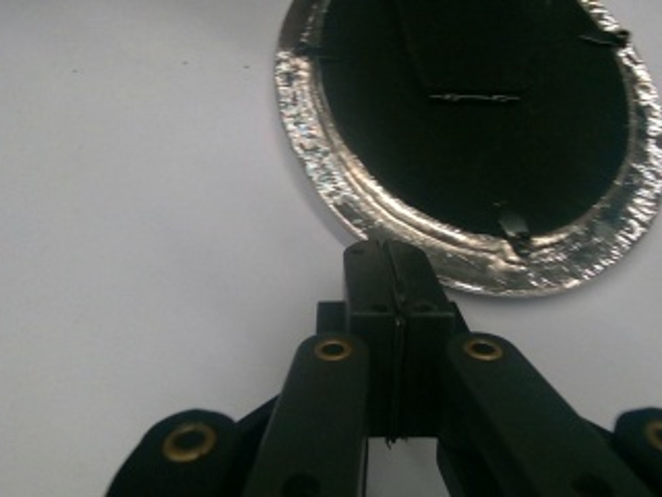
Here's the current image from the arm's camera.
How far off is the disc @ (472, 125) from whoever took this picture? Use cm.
13.9

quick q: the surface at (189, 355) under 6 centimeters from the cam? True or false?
false

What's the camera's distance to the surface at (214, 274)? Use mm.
119

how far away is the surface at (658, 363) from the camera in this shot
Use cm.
10.9

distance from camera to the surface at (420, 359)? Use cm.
7.3

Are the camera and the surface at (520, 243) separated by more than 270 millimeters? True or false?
false

